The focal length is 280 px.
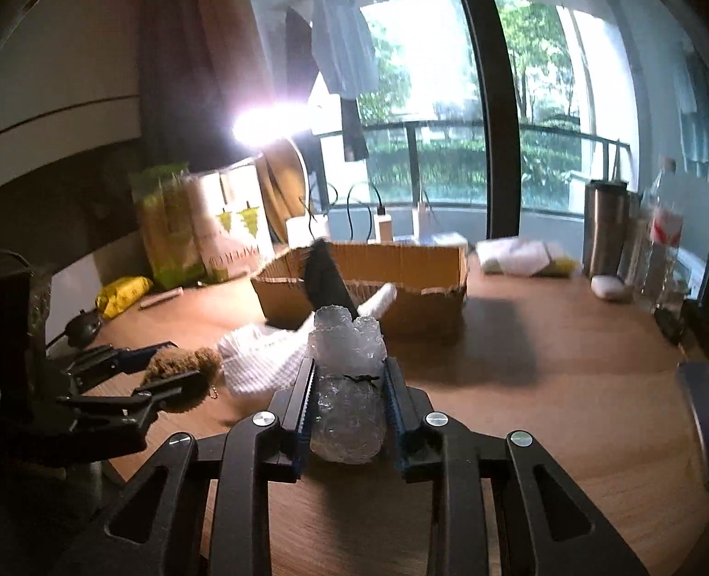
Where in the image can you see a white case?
(608, 287)

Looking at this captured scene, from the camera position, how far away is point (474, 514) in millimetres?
41

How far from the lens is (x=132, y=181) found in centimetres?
41.7

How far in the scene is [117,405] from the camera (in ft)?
0.353

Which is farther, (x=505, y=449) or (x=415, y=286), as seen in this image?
(x=415, y=286)

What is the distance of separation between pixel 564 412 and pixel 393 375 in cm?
20.0

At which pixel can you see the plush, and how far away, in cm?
[201, 358], 16.7 cm

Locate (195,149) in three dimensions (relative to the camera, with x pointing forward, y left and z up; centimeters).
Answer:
(53.7, 37.3, 32.9)

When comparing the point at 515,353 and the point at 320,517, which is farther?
the point at 515,353

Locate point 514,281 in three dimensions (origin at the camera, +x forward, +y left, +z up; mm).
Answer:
(397, -253, 11)

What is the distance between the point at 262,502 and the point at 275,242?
69.9 cm

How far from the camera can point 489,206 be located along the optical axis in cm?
58.9

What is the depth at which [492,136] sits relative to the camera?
475mm

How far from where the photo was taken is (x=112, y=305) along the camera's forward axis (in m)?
0.403

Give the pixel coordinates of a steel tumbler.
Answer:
(605, 225)

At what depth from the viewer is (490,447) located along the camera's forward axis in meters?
0.065

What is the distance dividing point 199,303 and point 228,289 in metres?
0.064

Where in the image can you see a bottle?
(661,248)

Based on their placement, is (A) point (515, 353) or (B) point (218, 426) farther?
(A) point (515, 353)

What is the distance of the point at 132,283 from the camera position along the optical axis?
45.4cm

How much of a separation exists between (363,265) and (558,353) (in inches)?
11.52
